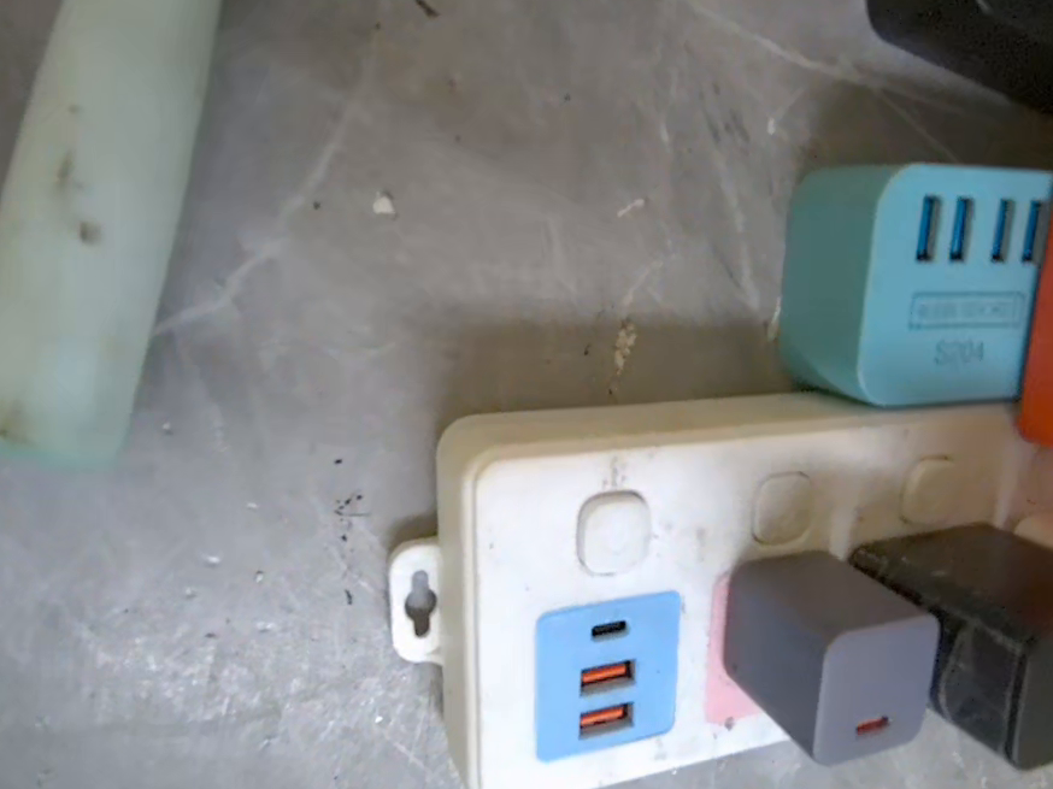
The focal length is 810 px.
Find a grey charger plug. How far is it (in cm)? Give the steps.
Location: (812, 660)
Opposite edges: (778, 725), (871, 580)
Size in the image = sqrt((871 - 778)**2 + (725 - 580)**2) = 172 px
Physical size ~ 3.3 cm
Depth = focal length * physical size / size in the image = 810 * 3.3 / 172 = 15.5 cm
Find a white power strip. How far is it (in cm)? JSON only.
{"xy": [548, 498], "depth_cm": 15.4}
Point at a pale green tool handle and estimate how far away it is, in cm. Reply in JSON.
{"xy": [96, 134], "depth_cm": 11.9}
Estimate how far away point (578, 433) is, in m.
0.16
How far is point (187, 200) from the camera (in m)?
0.14
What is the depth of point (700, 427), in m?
0.17
